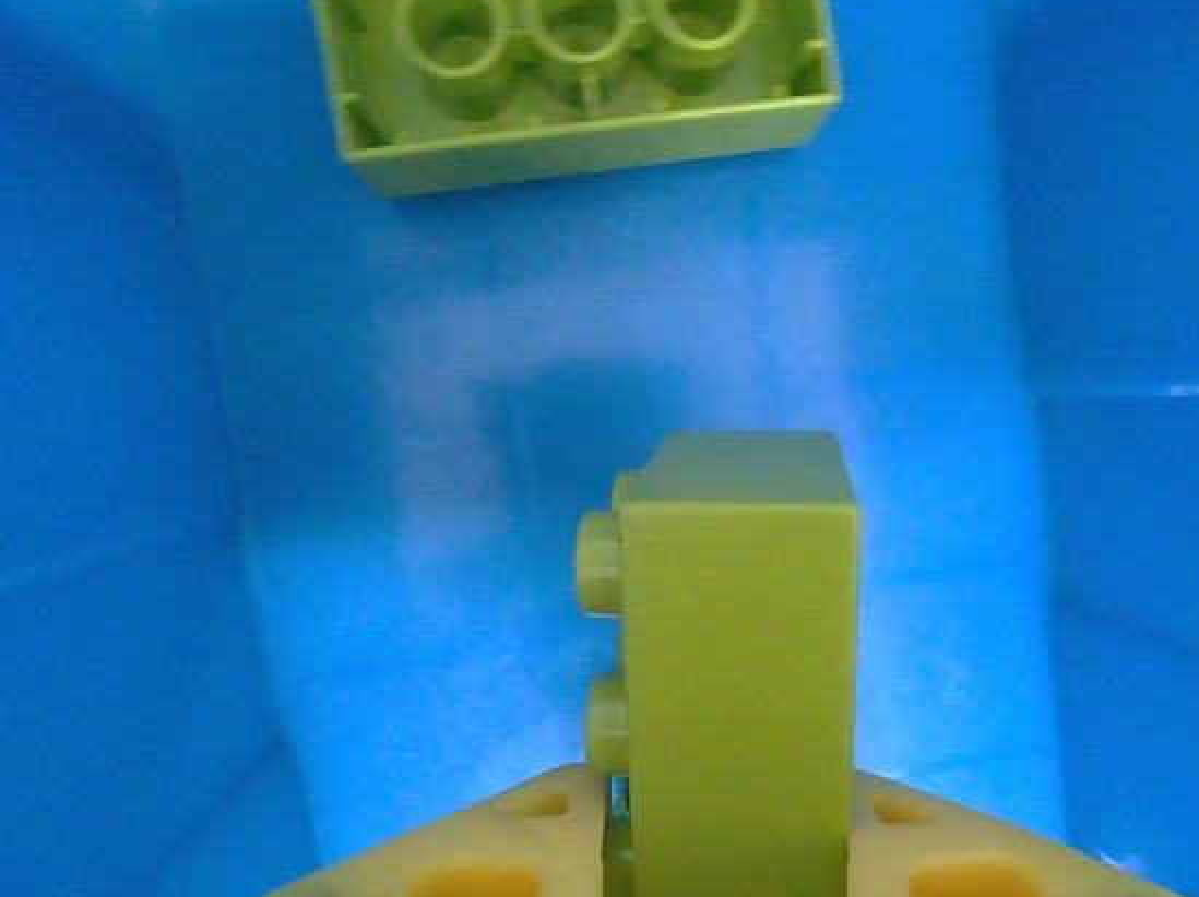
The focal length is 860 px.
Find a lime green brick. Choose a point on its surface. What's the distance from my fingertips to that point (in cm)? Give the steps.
Where the fingertips would meet: at (721, 821), depth ~ 9.3 cm
Lime green brick: at (468, 81), depth ~ 10.6 cm
Forward = object depth - fingertip depth = 10.6 - 9.3 = 1.3 cm
Right of the fingertips ~ -3.1 cm
Down from the fingertips ~ -8.7 cm
Straight-line distance = sqrt(forward**2 + right**2 + down**2) = sqrt(1.3**2 + (-3.1)**2 + (-8.7)**2) = 9.3 cm
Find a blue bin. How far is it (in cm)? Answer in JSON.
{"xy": [1075, 269], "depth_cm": 12.7}
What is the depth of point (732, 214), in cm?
13.3
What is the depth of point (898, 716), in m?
0.15
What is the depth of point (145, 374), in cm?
11.0
